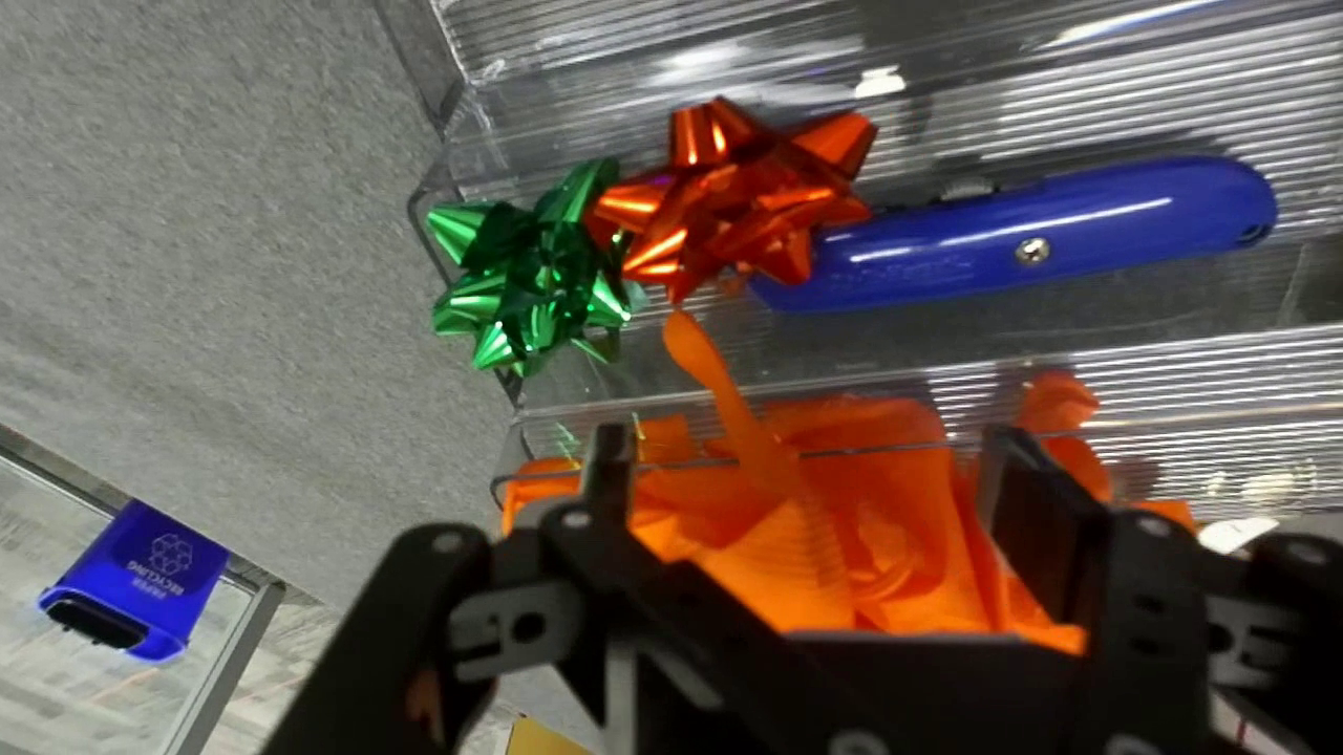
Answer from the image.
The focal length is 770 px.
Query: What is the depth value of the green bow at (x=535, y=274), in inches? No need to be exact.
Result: About 8 inches from the camera.
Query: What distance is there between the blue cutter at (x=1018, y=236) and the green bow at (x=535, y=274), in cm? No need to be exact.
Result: 13 centimetres or so.
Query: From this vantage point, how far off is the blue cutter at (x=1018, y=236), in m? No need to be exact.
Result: Somewhere near 0.20 metres.
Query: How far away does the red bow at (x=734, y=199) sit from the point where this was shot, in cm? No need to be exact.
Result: Roughly 19 centimetres from the viewpoint.
